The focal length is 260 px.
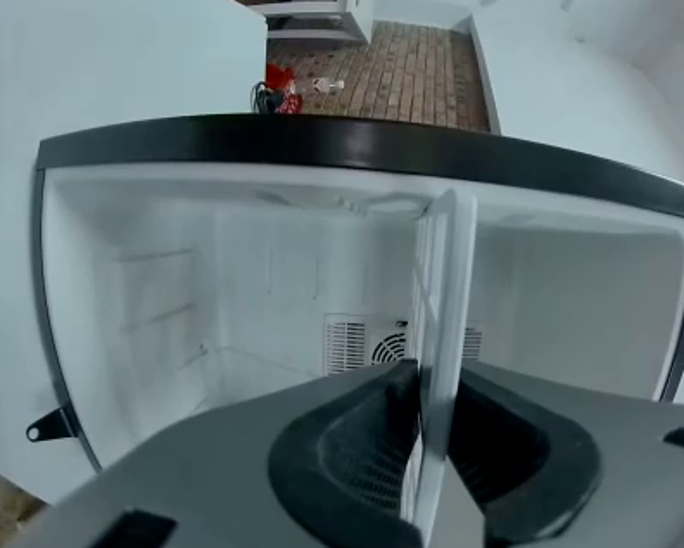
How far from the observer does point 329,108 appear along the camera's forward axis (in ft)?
3.602

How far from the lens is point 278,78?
3.071 feet

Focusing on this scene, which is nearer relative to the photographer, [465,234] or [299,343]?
[465,234]

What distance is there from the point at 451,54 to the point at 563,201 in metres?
1.845

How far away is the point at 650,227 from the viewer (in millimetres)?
73

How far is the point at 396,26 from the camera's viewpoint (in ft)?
4.450

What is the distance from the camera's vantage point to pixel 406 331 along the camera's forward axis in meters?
0.305

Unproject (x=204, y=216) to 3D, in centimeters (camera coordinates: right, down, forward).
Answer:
(-15.7, -6.0, 29.3)

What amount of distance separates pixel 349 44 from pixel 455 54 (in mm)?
687

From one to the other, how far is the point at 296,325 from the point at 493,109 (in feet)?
3.915

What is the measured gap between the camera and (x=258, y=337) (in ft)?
1.142

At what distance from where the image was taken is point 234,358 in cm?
35.6

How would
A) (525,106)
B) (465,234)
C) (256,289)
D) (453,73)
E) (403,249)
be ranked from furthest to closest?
(453,73) > (525,106) > (256,289) > (403,249) > (465,234)

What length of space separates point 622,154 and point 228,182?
5.085ft

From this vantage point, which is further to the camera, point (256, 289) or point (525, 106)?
point (525, 106)

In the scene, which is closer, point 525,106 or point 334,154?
point 334,154

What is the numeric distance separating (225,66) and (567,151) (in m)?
0.467

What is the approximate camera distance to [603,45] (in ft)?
2.863

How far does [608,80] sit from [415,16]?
4.929ft

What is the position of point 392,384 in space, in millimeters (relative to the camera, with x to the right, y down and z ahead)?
(17, 41, 92)

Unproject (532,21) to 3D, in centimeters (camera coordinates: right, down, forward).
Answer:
(126.6, -188.4, 102.5)

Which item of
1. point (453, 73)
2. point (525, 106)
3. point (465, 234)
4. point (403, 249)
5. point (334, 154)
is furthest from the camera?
point (453, 73)

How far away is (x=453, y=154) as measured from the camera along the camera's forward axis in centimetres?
8.3
